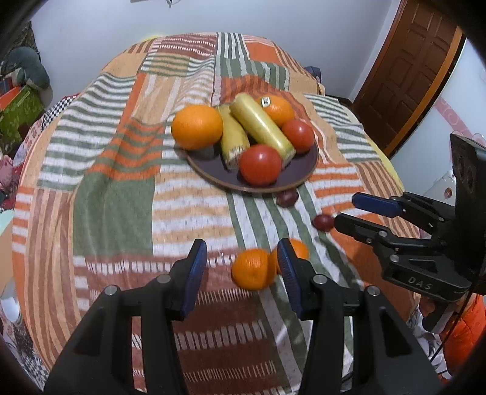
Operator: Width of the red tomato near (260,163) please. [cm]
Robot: 4.6 centimetres
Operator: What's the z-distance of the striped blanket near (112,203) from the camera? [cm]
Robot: 17.1 centimetres
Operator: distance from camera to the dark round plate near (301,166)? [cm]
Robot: 23.9 centimetres
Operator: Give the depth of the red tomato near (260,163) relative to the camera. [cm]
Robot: 18.8 centimetres
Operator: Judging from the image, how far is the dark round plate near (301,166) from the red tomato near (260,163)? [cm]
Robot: 7.9 centimetres
